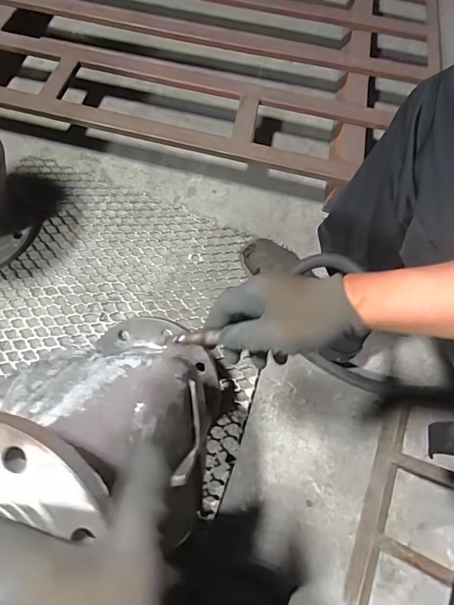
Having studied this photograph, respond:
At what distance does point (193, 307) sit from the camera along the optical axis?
770 mm

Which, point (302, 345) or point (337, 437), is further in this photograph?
point (337, 437)

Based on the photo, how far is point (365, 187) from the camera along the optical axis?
54.6 centimetres

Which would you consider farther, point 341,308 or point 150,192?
point 150,192

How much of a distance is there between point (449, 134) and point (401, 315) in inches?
7.81

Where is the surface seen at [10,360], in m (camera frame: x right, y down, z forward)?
(-0.370, 0.091, 0.709)

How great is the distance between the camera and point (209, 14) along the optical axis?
3.352ft

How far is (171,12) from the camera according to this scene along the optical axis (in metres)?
1.02

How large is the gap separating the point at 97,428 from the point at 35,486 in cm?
7.6

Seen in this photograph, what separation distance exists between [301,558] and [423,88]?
65.1 cm

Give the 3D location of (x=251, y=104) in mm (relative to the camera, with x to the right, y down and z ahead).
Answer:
(53, -418, 795)

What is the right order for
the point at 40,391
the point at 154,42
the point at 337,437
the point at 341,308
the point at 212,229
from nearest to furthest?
the point at 341,308 → the point at 40,391 → the point at 337,437 → the point at 212,229 → the point at 154,42

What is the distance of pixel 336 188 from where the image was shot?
0.77 meters

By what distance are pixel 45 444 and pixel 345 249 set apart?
0.47m

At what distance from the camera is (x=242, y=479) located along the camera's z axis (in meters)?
0.70

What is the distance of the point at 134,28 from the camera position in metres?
0.85

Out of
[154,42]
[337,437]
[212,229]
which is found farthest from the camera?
[154,42]

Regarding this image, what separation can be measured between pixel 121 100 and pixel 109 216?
1.096 ft

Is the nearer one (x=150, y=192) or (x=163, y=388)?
(x=163, y=388)

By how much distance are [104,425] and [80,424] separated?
0.02 meters

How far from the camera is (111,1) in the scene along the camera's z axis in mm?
1030

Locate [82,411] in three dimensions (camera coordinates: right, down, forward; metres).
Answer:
(-0.129, 0.091, 0.379)

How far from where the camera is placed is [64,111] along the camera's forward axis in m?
0.73
